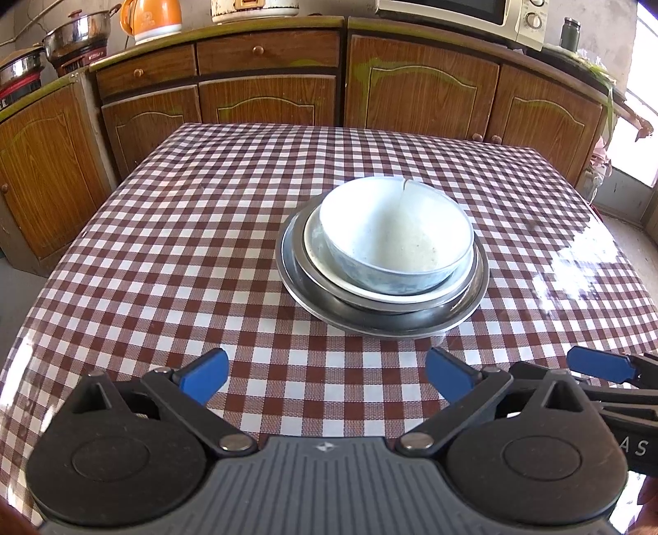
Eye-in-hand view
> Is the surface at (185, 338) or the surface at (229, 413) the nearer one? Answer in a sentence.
Between the surface at (185, 338) and the surface at (229, 413), the lens is nearest to the surface at (229, 413).
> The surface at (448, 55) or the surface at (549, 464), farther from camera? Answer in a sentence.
Of the two, the surface at (448, 55) and the surface at (549, 464), the farther is the surface at (448, 55).
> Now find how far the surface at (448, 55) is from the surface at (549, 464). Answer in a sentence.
A straight line from the surface at (549, 464) to the surface at (448, 55) would be 30.7 inches long.
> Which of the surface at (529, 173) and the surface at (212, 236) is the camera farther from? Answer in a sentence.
Between the surface at (529, 173) and the surface at (212, 236), the object deeper in the scene is the surface at (529, 173).
